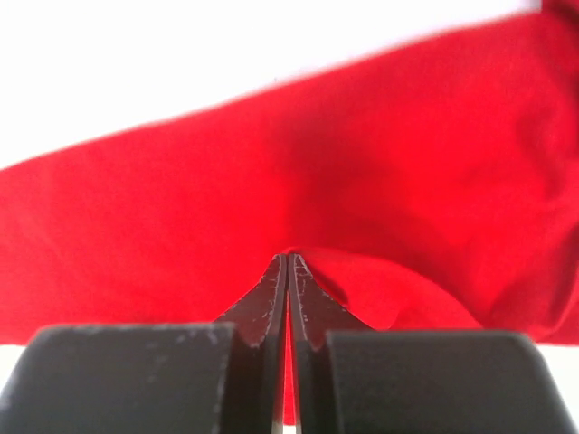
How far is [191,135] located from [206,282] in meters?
0.107

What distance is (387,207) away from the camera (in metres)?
0.199

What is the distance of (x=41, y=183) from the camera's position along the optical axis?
263 mm

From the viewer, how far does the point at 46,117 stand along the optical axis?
0.252 metres

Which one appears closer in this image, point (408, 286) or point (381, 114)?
point (381, 114)

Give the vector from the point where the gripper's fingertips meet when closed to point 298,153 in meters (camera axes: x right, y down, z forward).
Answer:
(0.006, -0.055, 0.045)

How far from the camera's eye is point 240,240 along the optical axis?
9.10 inches

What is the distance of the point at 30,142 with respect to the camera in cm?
26.6

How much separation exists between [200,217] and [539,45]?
7.71 inches

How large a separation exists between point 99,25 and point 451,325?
0.915ft

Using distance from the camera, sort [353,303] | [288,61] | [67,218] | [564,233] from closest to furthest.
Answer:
[564,233]
[288,61]
[353,303]
[67,218]

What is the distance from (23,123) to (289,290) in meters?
0.269

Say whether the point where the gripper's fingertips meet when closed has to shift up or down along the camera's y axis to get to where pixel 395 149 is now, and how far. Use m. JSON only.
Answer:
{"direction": "up", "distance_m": 0.054}

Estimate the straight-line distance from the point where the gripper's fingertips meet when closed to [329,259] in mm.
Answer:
70

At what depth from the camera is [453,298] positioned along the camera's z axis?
20.5 cm

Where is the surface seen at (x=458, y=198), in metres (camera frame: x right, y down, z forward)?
(0.087, -0.012, 0.183)

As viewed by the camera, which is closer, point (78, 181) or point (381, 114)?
point (381, 114)

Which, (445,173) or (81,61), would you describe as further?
(81,61)

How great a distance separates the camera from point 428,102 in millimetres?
164

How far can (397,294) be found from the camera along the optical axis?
8.39 inches

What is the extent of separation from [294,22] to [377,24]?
4.2cm

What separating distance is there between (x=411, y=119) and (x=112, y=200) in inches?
7.98

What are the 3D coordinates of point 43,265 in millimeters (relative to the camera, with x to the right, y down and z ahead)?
(-216, 38, 306)

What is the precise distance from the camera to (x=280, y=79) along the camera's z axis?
19.5cm

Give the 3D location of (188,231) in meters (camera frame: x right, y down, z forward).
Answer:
(-0.069, 0.007, 0.240)

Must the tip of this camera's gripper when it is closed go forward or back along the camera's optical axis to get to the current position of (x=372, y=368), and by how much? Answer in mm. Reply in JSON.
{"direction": "back", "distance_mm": 118}

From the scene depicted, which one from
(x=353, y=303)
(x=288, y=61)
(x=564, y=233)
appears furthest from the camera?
(x=353, y=303)
